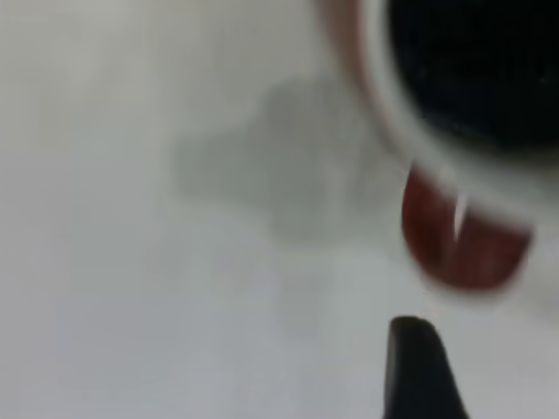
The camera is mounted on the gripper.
Estimate the real-world distance between pixel (345, 337) and pixel (483, 396). Answer in centimetres.
~6.9 centimeters
Estimate the real-world distance between pixel (264, 192) and pixel (380, 383). Answer in centimetres.
~10.5 centimeters
Estimate the real-world distance between pixel (248, 233) and pixel (212, 298). Answer in centimetres.
~3.5 centimeters
Find the depth of pixel (380, 383). Answer in centimetres.
~29.1 centimeters
